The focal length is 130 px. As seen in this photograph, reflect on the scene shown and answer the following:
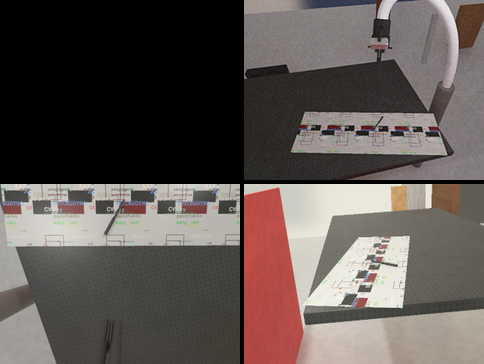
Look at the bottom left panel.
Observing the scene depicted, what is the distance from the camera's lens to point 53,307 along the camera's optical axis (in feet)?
1.130

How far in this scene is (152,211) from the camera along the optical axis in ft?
1.046

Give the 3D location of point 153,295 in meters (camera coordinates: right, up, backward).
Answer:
(0.089, -0.058, -0.345)

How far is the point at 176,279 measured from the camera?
13.38 inches

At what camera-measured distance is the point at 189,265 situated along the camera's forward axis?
336 mm

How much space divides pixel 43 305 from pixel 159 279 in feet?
1.024

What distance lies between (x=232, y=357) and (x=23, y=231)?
65.4cm

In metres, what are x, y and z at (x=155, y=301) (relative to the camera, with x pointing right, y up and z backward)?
(0.095, -0.073, -0.346)

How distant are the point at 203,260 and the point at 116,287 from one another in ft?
0.773

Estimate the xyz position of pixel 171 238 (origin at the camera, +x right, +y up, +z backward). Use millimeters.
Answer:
(130, 87, -327)

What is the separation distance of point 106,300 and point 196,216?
1.016ft

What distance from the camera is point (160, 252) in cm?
33.1

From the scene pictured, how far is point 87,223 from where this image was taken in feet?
1.050

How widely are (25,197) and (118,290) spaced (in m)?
0.316

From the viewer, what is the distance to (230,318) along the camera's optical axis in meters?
0.355

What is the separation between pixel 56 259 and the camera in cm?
33.0

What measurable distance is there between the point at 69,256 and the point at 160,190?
10.83 inches

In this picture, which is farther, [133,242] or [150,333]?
[150,333]

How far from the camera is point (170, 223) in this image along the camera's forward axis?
32.3cm
